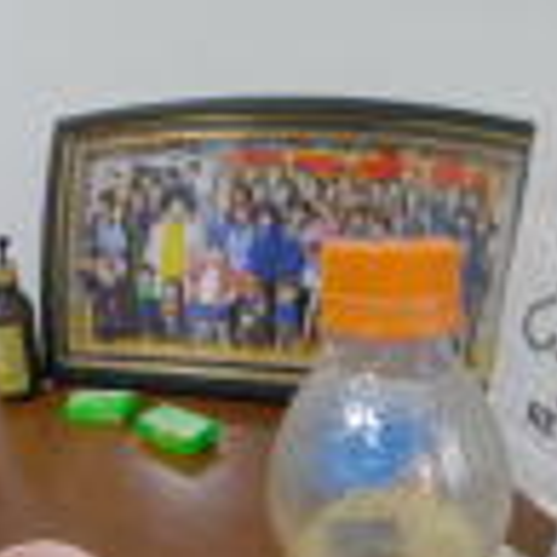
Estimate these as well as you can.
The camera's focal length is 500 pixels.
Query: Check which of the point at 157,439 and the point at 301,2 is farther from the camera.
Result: point at 301,2
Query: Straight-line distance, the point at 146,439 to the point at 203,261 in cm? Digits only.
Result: 25.6
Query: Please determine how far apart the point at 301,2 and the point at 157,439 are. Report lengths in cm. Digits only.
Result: 65.5
